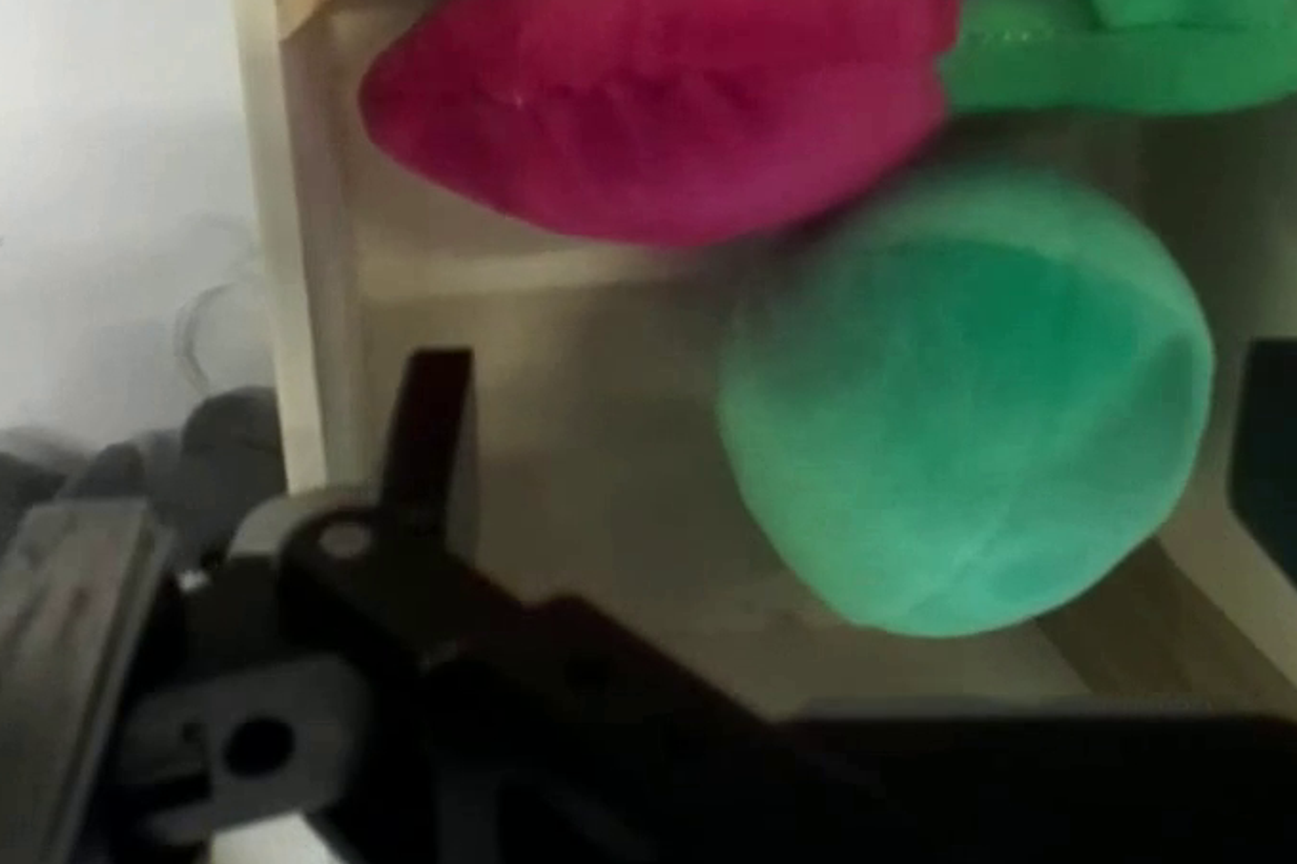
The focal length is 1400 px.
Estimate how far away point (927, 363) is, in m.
0.168
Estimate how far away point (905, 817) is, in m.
0.077
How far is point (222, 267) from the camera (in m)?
0.220
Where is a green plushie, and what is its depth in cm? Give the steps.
Location: (964, 390)
Endpoints: (772, 540), (1168, 258)
Size in pixels = √((1168 - 772)² + (540 - 258)²) = 486 px
Real size ≈ 6.2 cm
Depth = focal length × real size / size in pixels = 1400 × 6.2 / 486 = 17.9 cm
